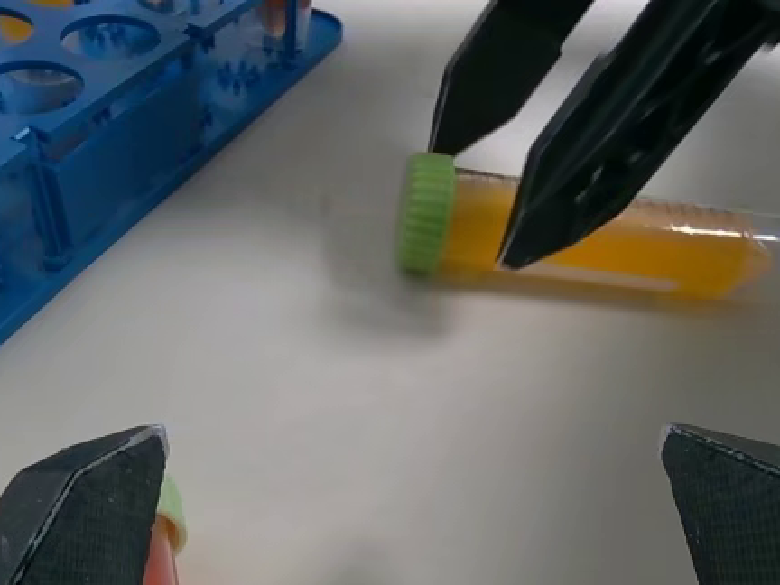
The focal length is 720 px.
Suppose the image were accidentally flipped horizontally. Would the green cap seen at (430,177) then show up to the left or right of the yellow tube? right
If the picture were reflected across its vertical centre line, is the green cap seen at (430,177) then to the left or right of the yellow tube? right
